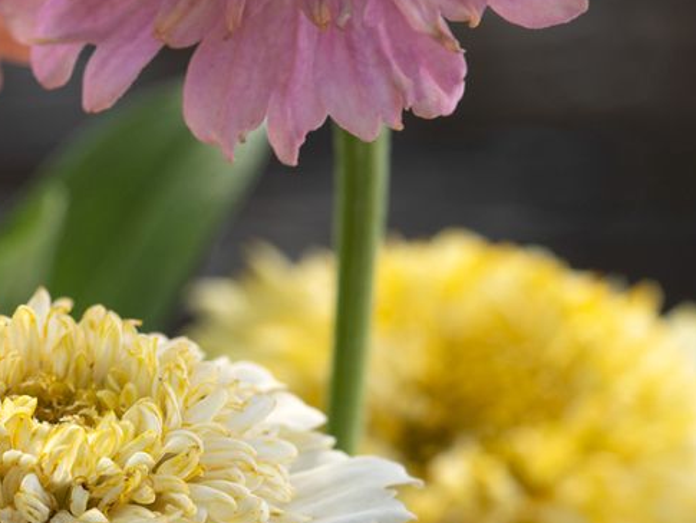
Prompt: What's the distance to the green stem seen at 356,279 from the camera position, in cm? No need to be exact. Return JSON.
Response: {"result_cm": 32}

Prompt: Can you tell how far the surface at 402,355 is from the camera, in cm? No need to be exact. Return JSON.
Response: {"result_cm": 44}

Prompt: Where along the depth axis is the surface at 27,349, counting from the camera, in cm? No need to be exact. Return JSON.
Response: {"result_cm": 29}

Prompt: From where this photo was taken, how far away is the surface at 411,292, in cm? No need to be exact. Return JSON.
Response: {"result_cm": 45}

Prompt: Depth reading at the surface at 256,405, in cm? No need to be exact. Return JSON.
Response: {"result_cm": 29}

